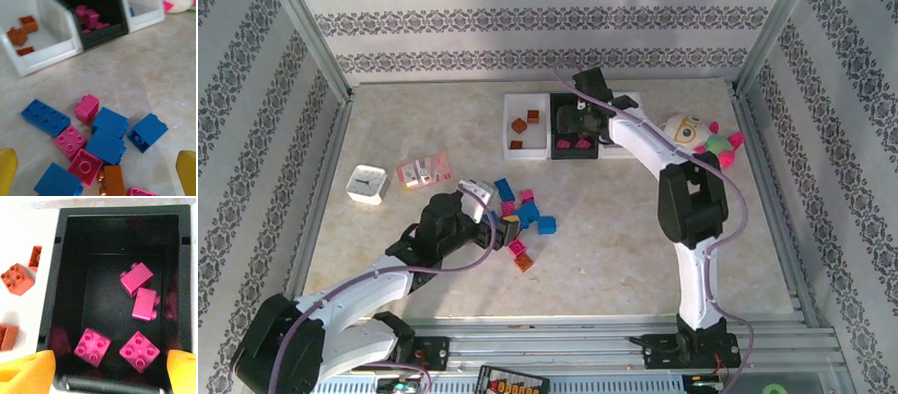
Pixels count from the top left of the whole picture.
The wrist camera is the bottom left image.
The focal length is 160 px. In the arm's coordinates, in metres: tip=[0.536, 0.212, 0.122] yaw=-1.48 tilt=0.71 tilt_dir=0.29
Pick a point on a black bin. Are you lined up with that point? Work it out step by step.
Black bin: at (122, 209)
Spot straight below the gripper: (124, 348)
Gap right in the image ~ 0.007 m
Gap up in the image ~ 0.124 m
Image right, in the arm's axes = (cos(yaw), sin(yaw)) = (cos(-1.48), sin(-1.48)) = (0.091, -0.996)
Image up, in the arm's axes = (-sin(yaw), cos(yaw)) = (0.996, 0.091)
Move = gap right * image right + gap up * image up = 0.007 * (0.091, -0.996) + 0.124 * (0.996, 0.091) = (0.124, 0.004) m
Target = tip + move = (0.536, 0.212) + (0.124, 0.004) = (0.660, 0.216) m
Length of the move = sqrt(0.124**2 + 0.004**2) = 0.124 m
Lined up (within 0.02 m)? 0.124 >= 0.02, so no
